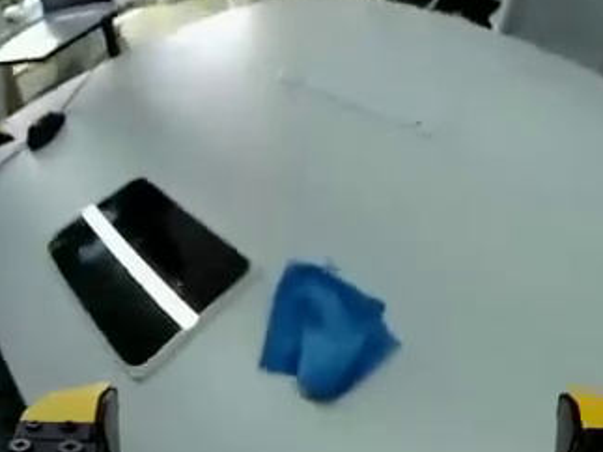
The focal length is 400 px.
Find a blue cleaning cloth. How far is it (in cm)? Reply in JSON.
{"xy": [327, 340], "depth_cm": 30.3}
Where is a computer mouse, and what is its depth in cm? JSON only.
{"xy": [45, 127], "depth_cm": 55.9}
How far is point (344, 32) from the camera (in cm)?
83.3
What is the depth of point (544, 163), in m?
0.494
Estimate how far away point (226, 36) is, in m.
0.844
